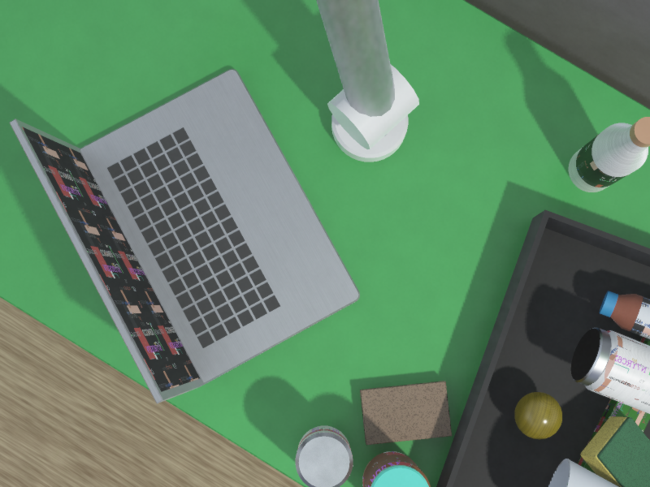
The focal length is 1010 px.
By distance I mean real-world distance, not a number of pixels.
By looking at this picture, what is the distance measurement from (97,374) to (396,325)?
984mm

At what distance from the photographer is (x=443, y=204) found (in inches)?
51.59

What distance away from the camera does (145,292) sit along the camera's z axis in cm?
123.0

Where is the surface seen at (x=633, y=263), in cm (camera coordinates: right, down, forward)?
(39.5, 2.6, 130.0)

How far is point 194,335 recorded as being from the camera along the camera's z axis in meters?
1.28

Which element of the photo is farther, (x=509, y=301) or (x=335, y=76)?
(x=335, y=76)

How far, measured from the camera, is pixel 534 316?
129.2 cm

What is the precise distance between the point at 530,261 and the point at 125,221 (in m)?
0.51

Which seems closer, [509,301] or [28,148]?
[28,148]

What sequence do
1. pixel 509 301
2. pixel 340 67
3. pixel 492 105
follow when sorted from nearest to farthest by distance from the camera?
pixel 340 67 → pixel 509 301 → pixel 492 105

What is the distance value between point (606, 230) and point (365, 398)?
0.38 metres

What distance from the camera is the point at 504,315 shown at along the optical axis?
1239 mm

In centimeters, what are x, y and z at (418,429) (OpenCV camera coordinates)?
(11.6, 23.1, 125.4)

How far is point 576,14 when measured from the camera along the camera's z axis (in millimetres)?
1477

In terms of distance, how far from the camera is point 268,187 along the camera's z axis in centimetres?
130.0

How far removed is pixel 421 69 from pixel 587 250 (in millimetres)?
318

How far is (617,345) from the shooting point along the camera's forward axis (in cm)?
116.9

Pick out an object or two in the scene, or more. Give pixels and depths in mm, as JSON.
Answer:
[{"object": "laptop", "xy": [193, 234], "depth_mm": 1292}, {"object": "box", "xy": [405, 412], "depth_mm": 1256}]
